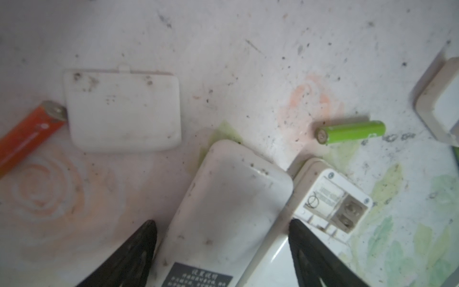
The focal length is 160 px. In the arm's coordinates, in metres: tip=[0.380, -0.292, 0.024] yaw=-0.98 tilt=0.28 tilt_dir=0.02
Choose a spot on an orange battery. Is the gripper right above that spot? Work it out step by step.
Orange battery: pixel (46, 118)
Spot straight below the gripper: (222, 231)
Offset right in the image ≈ -0.074 m
Offset up in the image ≈ 0.063 m
Image right, in the arm's axes = (cos(yaw), sin(yaw)) = (cos(-0.98), sin(-0.98)) = (0.557, -0.830)
Image up, in the arm's axes = (-sin(yaw), cos(yaw)) = (0.830, 0.557)
Move = offset right × image right + offset up × image up = -0.074 × (0.557, -0.830) + 0.063 × (0.830, 0.557) = (0.011, 0.097) m
New position = tip + move = (0.380, -0.292) + (0.011, 0.097) = (0.391, -0.195) m
Distance to move = √(0.011² + 0.097²) = 0.098 m
Lined up (within 0.02 m)? 0.098 ≥ 0.02, so no
